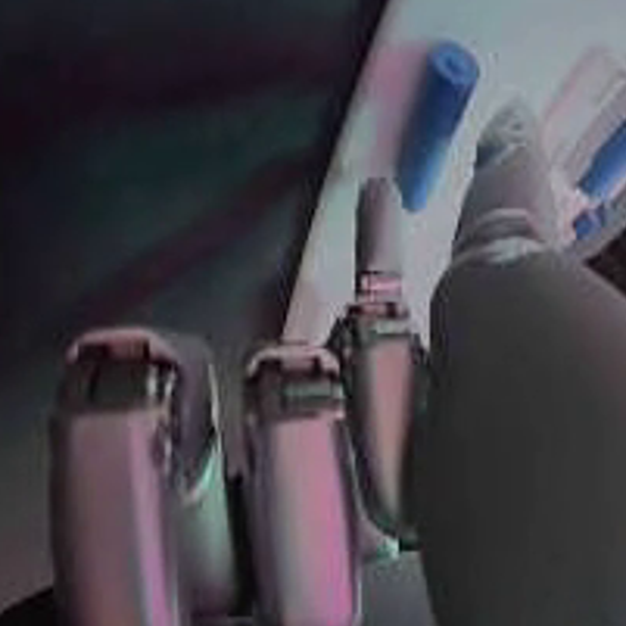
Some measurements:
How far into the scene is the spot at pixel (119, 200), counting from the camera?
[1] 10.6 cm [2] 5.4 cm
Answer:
1
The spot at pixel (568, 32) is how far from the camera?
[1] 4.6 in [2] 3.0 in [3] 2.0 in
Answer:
1
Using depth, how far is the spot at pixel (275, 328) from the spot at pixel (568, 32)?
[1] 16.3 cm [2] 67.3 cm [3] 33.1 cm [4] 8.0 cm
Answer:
1
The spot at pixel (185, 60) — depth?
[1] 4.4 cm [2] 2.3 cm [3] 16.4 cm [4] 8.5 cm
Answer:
4
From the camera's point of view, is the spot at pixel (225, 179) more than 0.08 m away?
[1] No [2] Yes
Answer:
2
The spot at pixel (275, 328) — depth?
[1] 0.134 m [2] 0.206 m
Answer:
2
